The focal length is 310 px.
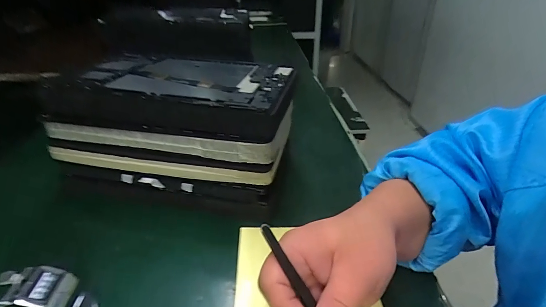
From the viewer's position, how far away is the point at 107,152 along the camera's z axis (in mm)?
327

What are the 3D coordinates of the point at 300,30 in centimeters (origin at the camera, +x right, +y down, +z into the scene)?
(16.5, -74.5, 189.8)

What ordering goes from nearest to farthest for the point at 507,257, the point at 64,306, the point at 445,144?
the point at 64,306 → the point at 507,257 → the point at 445,144

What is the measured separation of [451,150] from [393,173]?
2.39 inches

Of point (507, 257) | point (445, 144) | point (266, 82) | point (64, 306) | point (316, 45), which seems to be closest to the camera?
point (64, 306)

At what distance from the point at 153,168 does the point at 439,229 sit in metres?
0.271

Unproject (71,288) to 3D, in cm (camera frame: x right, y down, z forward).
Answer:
(-14.2, 9.5, 22.1)

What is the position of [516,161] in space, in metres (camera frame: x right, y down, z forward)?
(0.195, 0.007, 0.250)

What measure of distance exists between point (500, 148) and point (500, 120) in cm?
3.6

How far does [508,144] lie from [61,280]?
1.202 feet

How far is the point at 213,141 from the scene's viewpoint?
0.295 meters

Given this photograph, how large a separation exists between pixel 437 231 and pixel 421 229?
12mm

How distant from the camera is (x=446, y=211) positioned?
0.828 ft

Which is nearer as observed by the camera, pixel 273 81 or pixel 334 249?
pixel 334 249

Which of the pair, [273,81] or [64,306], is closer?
[64,306]

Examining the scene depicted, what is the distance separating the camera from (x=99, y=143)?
32.5 cm

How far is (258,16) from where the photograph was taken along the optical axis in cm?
150.3

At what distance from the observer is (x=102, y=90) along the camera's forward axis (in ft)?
1.017

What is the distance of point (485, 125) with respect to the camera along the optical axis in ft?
0.974

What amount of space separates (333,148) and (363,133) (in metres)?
0.923

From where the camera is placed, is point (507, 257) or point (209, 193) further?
point (209, 193)

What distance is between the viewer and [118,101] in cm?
30.4

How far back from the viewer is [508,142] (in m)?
0.268
